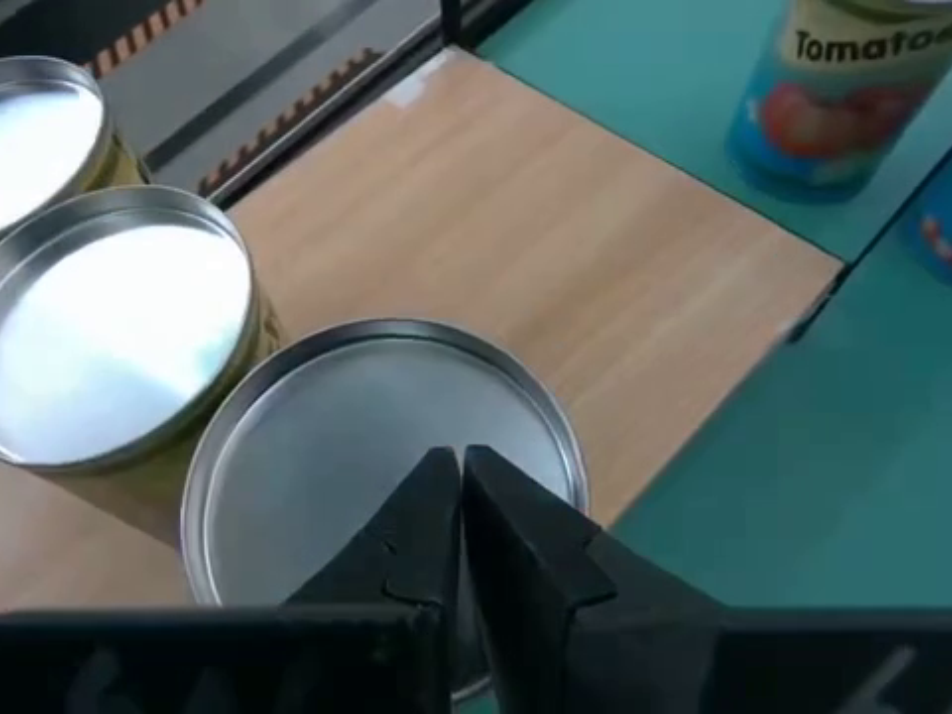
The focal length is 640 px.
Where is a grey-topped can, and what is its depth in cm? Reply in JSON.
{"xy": [381, 389], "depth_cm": 12.0}
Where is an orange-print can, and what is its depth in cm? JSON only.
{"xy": [857, 58], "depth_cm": 23.0}
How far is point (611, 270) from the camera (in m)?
0.235
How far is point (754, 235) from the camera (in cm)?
23.5
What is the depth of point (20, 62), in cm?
17.3
